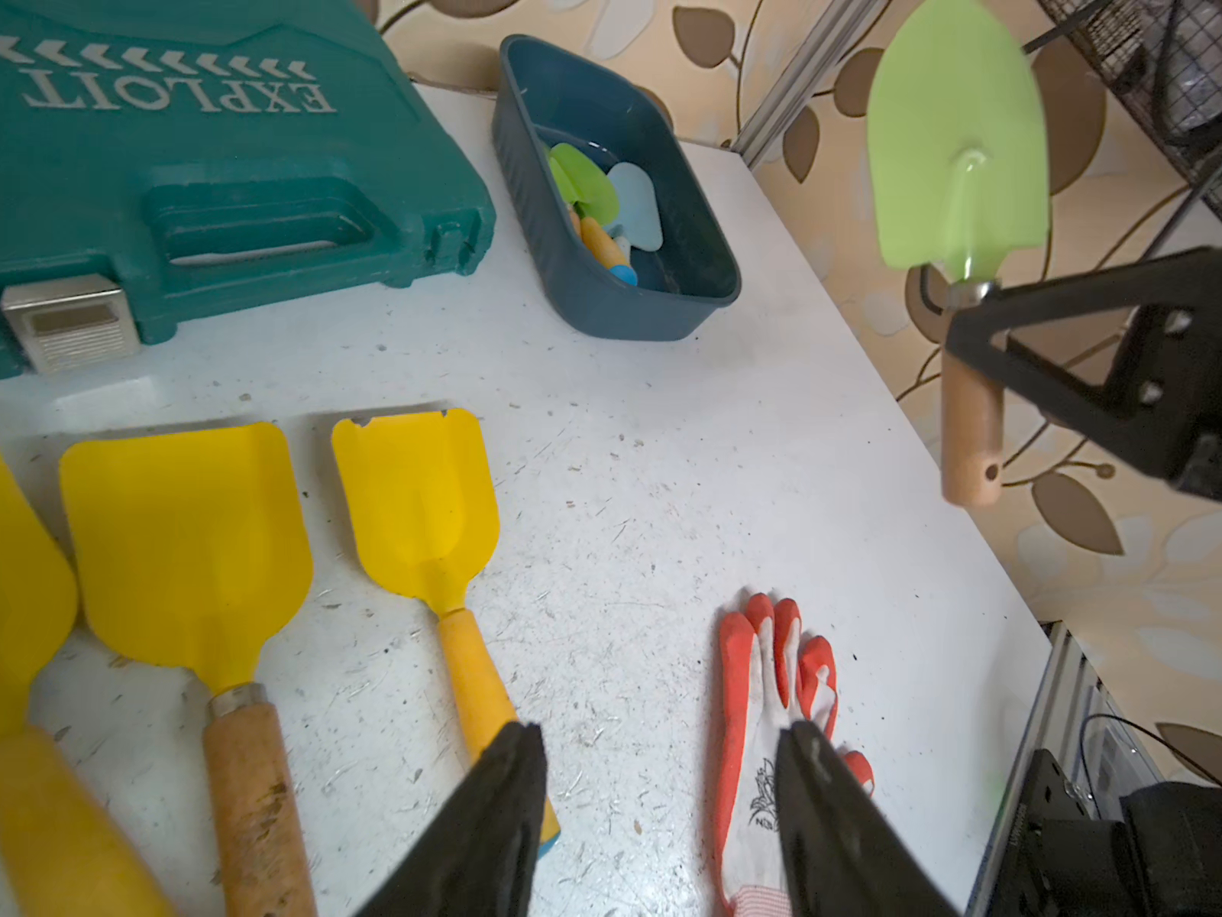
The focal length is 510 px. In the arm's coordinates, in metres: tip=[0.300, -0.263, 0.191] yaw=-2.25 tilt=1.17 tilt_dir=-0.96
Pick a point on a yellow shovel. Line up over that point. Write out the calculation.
Yellow shovel: at (91, 870)
Going straight down, the gripper lands at: (434, 803)
Gap right in the picture ≈ -0.099 m
Gap up in the picture ≈ -0.019 m
Picture right, in the arm's axes = (cos(yaw), sin(yaw)) = (cos(-2.25), sin(-2.25)) = (-0.628, -0.778)
Picture up, in the arm's axes = (-sin(yaw), cos(yaw)) = (0.778, -0.628)
Move = gap right × picture right + gap up × picture up = -0.099 × (-0.628, -0.778) + (-0.019) × (0.778, -0.628) = (0.047, 0.089) m
New position = tip + move = (0.300, -0.263) + (0.047, 0.089) = (0.347, -0.174) m
Length of the move = √(0.047² + 0.089²) = 0.101 m
Lined up before moving (within 0.02 m)? 0.101 ≥ 0.02, so no
